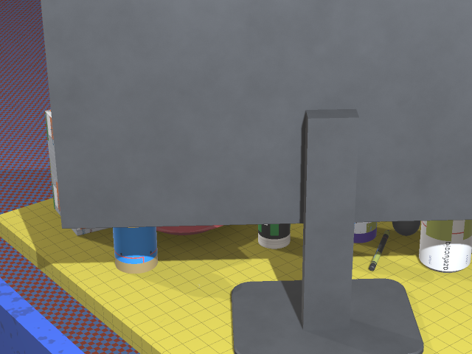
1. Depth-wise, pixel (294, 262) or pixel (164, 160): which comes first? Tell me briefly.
Of pixel (294, 262) and pixel (164, 160), the camera is closer to pixel (164, 160).
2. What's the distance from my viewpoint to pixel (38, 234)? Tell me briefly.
The camera sees pixel (38, 234) at a depth of 144.9 cm.
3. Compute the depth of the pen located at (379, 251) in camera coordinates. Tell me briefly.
The pen located at (379, 251) lies at roughly 138.3 cm from the camera.
